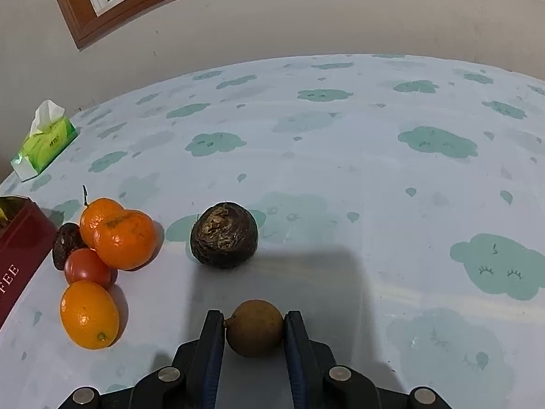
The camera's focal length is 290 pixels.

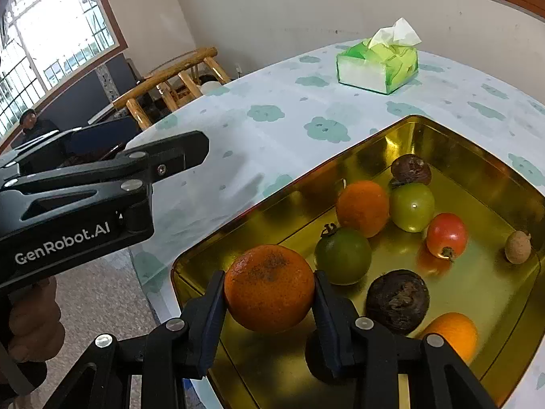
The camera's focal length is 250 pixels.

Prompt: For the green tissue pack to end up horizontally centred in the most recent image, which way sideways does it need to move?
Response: left

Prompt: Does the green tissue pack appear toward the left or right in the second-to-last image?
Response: left

